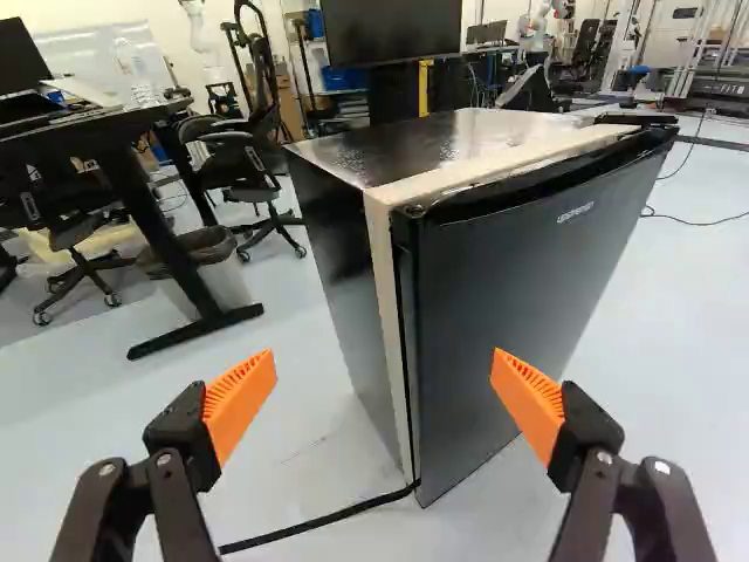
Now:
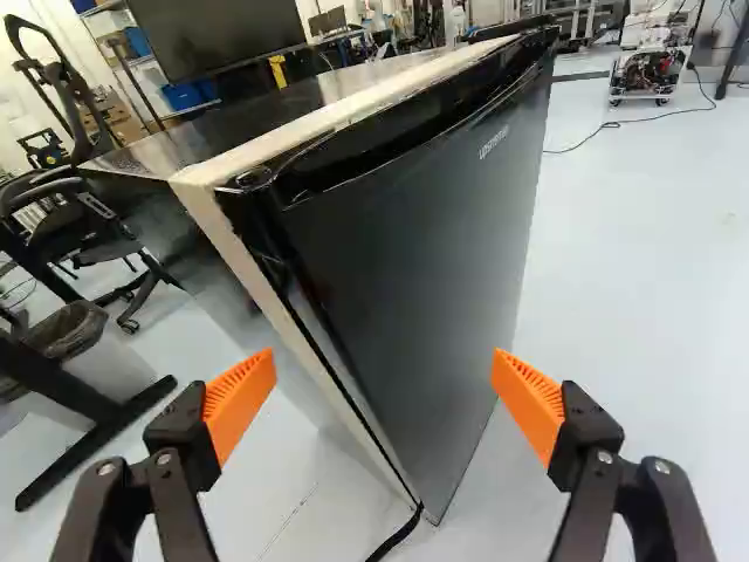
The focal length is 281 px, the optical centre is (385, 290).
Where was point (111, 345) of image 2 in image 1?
[229, 266]
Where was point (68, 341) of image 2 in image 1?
[207, 252]
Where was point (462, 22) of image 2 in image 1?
[629, 58]
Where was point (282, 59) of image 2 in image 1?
[431, 63]
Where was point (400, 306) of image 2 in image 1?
[462, 304]
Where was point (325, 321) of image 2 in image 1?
[417, 294]
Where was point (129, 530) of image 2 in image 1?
on the gripper
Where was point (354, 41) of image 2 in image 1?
[505, 56]
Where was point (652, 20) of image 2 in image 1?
out of view
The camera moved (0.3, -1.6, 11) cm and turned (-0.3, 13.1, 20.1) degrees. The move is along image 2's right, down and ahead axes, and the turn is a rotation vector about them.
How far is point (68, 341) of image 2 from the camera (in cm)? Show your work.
Match in image 1: (207, 252)
Lens distortion: too large to triangulate
Depth by eye ≈ 82.7 cm
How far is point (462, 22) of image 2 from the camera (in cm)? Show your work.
Match in image 1: (629, 58)
Lens distortion: too large to triangulate
Depth by eye ≈ 669.7 cm
